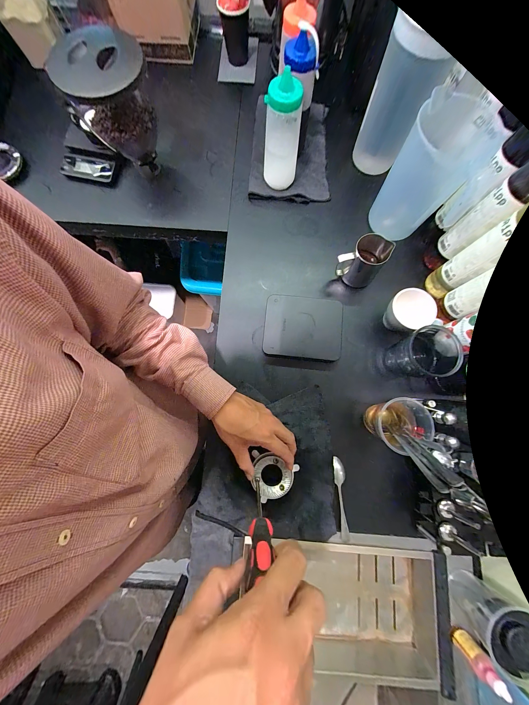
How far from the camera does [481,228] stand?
39.6 centimetres

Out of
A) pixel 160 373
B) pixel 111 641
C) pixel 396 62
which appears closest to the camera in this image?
pixel 160 373

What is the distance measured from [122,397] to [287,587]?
9.23 inches

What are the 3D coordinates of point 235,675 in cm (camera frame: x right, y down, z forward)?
(-1.5, 17.2, 12.4)

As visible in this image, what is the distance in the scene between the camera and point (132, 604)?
4.186 feet

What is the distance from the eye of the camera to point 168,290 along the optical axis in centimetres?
125.8

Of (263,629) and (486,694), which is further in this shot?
(486,694)

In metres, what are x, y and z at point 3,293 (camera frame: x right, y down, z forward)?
(-0.194, -0.045, 0.173)

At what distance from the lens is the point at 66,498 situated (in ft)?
0.65

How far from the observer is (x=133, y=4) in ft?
1.72

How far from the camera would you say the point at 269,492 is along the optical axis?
38.5 centimetres

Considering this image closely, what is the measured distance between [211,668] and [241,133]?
3.119 ft

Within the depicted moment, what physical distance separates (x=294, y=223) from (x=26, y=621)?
687 millimetres

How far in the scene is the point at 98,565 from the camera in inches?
9.40

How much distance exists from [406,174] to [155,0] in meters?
0.68

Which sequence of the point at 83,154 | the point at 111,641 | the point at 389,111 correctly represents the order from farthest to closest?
the point at 111,641, the point at 83,154, the point at 389,111

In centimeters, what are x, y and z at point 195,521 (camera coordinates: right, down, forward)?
(-12.7, 31.2, 43.0)

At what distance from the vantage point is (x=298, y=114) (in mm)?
409

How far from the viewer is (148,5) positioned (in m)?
0.52

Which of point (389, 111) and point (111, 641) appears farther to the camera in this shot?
point (111, 641)

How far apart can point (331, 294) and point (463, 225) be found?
0.26 meters

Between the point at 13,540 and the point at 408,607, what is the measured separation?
62.7 centimetres
